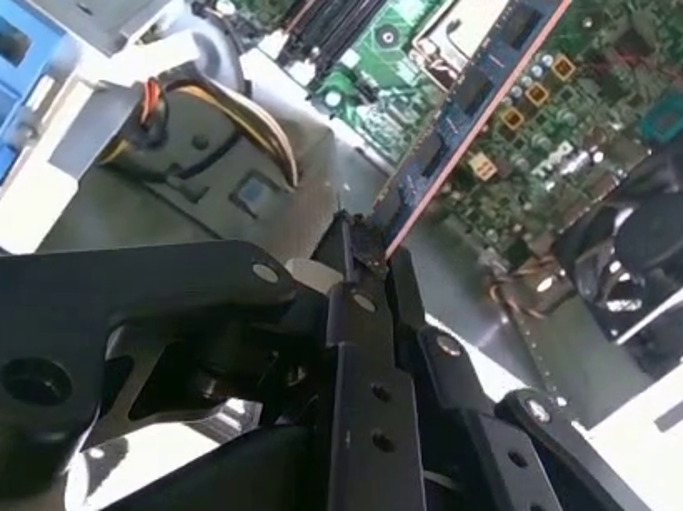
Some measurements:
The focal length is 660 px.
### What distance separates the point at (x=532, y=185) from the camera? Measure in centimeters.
Approximately 40.1 centimeters

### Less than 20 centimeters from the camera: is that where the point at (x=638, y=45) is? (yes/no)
No

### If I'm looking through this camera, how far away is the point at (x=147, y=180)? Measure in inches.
Approximately 15.5 inches

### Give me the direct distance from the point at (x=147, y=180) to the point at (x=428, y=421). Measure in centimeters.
Approximately 32.7 centimeters

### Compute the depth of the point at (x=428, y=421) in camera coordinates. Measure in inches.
Approximately 4.0 inches

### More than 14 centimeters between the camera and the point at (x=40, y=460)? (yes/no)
No

